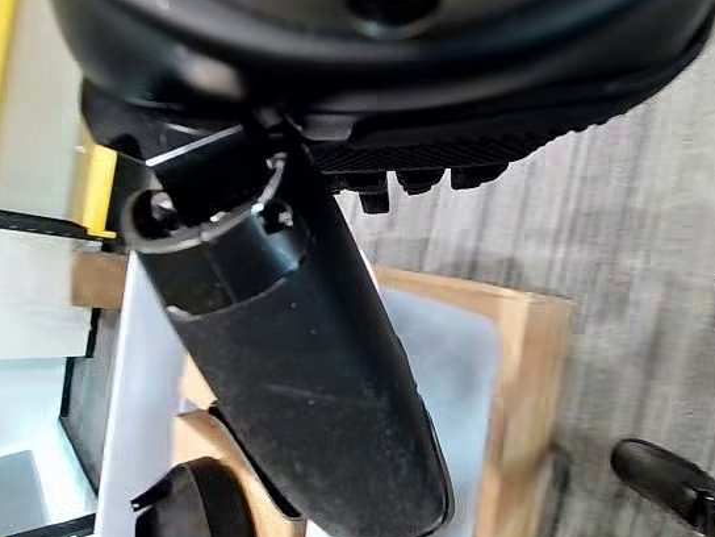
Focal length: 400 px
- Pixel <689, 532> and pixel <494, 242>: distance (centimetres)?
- Roughly 49 centimeters.
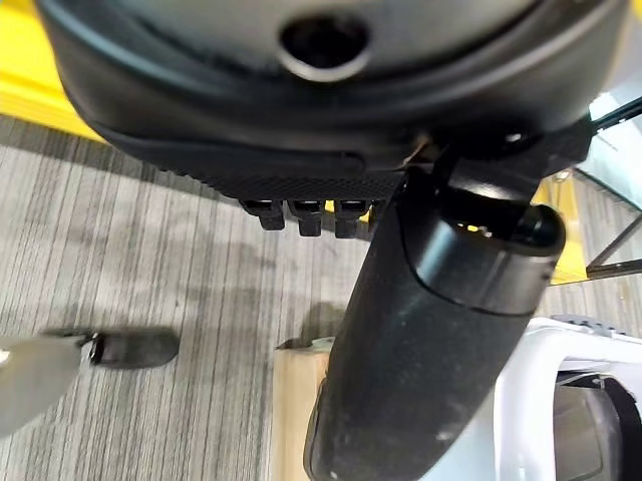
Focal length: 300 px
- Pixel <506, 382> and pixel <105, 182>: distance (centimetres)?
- Roughly 63 centimeters.
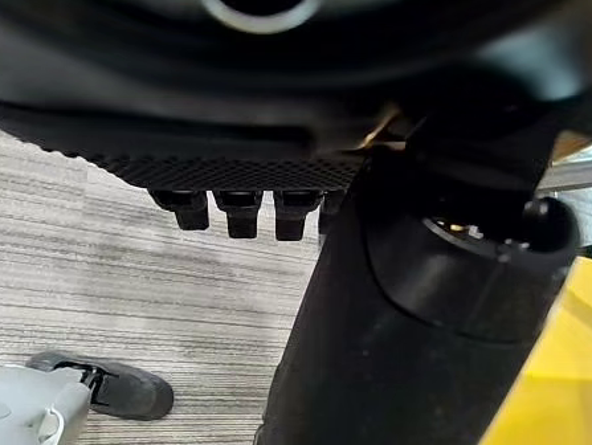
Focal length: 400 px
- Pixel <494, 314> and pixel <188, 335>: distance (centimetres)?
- Roughly 56 centimeters.
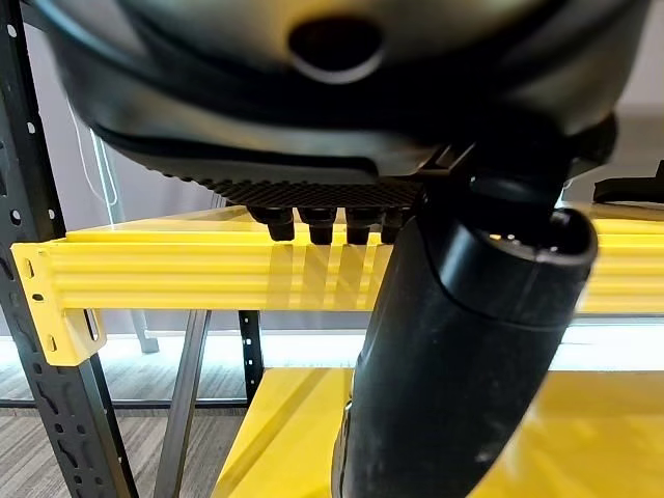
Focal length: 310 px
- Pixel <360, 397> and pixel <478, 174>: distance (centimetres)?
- Roughly 7 centimeters.
